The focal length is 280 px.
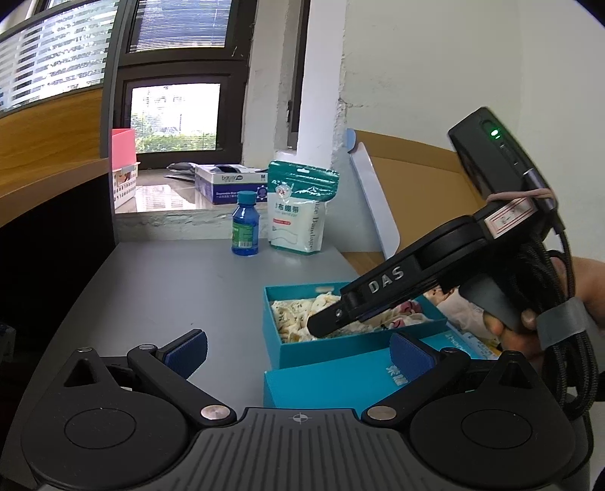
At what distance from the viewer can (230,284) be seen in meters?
0.368

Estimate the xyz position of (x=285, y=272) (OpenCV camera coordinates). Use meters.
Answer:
(-0.021, 0.012, 0.416)

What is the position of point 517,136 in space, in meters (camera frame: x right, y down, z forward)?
(0.642, -0.375, 0.587)

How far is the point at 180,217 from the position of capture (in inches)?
19.60

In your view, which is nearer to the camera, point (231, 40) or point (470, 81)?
point (470, 81)

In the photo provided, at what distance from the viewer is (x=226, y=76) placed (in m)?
1.109

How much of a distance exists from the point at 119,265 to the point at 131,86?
1197 millimetres

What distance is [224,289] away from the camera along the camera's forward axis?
356 mm

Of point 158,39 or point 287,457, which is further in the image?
point 158,39

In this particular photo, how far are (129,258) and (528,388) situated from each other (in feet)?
1.622

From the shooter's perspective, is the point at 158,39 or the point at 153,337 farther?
the point at 158,39

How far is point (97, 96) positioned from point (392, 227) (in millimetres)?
527

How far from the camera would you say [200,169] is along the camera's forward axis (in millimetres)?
628

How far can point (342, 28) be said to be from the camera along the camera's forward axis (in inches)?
16.32

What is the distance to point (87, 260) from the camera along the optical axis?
0.347m

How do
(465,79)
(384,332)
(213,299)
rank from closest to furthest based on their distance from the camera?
(384,332) → (213,299) → (465,79)

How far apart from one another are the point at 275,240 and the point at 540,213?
0.409m

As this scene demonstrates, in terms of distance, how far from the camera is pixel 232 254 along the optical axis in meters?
0.452

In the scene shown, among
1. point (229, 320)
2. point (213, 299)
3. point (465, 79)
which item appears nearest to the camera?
point (229, 320)

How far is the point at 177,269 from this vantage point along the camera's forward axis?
0.392 meters

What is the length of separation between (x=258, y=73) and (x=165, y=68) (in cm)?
46.0

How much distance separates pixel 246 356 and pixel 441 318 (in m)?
0.190

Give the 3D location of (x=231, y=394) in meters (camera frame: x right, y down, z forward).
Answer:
(-0.056, 0.107, 0.210)
